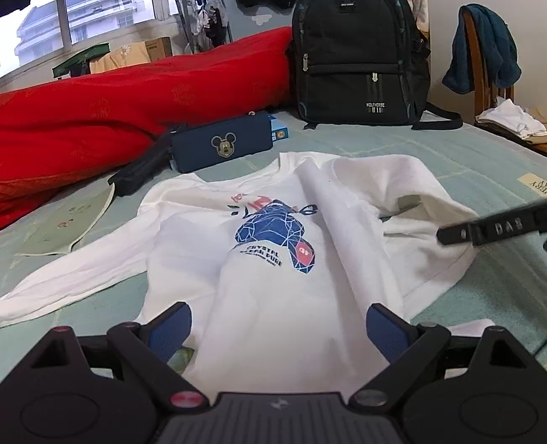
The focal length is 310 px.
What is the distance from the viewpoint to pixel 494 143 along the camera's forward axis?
1.791ft

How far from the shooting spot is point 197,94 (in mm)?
676

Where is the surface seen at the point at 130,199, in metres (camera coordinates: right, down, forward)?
(-0.255, -0.042, 0.520)

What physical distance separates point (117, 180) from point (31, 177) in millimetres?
242

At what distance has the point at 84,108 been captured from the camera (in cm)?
59.6

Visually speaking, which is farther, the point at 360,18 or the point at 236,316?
the point at 360,18

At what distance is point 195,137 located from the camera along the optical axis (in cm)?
56.7

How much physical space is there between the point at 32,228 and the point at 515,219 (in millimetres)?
752

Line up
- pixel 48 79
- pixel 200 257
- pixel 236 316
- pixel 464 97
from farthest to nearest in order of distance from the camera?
1. pixel 48 79
2. pixel 464 97
3. pixel 200 257
4. pixel 236 316

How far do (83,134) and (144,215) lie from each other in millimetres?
369

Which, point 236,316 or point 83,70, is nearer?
point 236,316

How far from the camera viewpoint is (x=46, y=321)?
27.5 cm

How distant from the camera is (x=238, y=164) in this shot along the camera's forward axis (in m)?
0.57

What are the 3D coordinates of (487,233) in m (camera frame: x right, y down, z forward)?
(0.167, 0.008, 0.204)

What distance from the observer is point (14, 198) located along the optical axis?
537mm

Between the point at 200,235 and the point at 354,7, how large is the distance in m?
0.64

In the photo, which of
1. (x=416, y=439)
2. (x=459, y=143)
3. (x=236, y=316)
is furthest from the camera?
(x=459, y=143)

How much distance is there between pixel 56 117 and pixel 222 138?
42.5 cm

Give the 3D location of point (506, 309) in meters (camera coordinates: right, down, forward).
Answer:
(0.210, 0.077, 0.217)

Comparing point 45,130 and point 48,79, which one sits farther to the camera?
point 48,79

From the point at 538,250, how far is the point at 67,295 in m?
0.55

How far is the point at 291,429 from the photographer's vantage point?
5.0cm

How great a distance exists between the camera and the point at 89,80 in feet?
2.05
